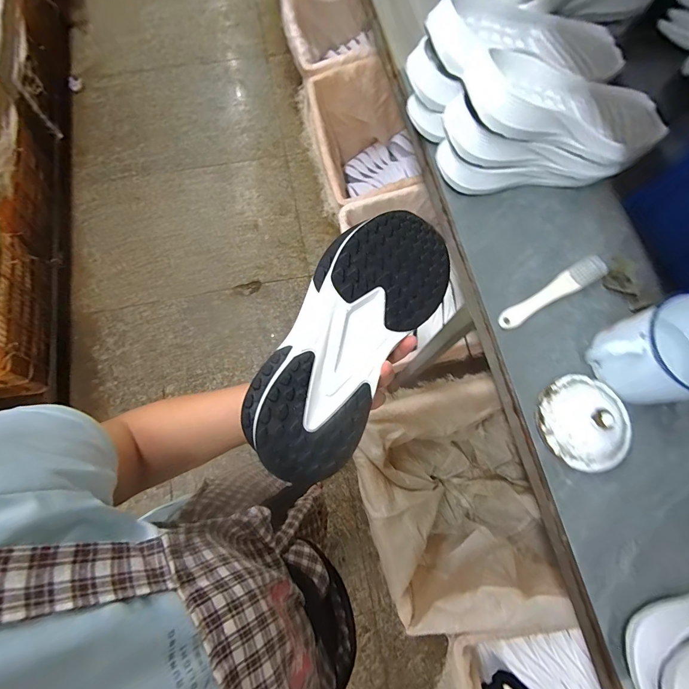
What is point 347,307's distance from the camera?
328mm

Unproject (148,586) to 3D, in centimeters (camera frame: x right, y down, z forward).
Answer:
(-10.5, 13.0, 19.4)

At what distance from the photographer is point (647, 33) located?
630 mm

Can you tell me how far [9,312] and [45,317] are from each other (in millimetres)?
217

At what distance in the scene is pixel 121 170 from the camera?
1640mm

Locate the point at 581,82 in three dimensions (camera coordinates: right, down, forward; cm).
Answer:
(29.2, -32.2, 44.4)

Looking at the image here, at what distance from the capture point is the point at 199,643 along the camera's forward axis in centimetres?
19.6

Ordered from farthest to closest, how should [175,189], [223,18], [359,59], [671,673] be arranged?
[223,18] → [175,189] → [359,59] → [671,673]

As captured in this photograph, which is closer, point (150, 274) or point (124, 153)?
point (150, 274)

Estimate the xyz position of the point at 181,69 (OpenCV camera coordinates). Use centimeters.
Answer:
(-82.6, -139.8, 183.3)

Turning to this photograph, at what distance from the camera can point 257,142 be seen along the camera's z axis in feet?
5.451

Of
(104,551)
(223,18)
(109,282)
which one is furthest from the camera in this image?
(223,18)

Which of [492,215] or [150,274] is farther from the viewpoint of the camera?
[150,274]

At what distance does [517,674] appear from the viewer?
0.794m

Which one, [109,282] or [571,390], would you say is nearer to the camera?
[571,390]

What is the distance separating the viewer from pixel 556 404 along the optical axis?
401 millimetres

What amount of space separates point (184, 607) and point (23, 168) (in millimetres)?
1611

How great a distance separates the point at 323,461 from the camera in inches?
11.80

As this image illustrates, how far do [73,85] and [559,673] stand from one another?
9.039ft

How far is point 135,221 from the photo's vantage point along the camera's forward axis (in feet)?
5.128

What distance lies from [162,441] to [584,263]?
1.769 feet

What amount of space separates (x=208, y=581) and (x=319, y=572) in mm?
276

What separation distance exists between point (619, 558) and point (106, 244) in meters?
1.844
